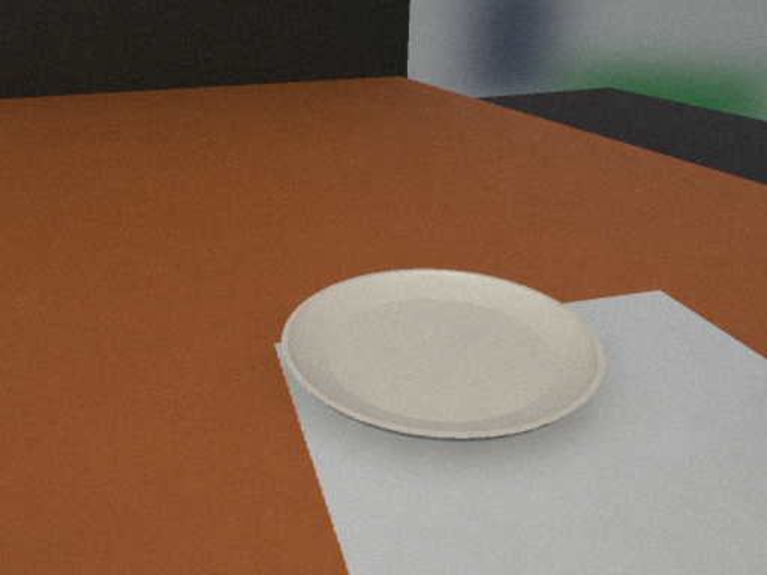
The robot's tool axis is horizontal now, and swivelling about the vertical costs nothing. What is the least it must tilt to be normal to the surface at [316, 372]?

68°.

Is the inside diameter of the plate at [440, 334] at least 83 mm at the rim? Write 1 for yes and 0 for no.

1

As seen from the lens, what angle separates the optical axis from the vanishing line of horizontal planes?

26°.

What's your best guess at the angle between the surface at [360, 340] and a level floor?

0°.

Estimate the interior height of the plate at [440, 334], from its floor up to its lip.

8 mm.

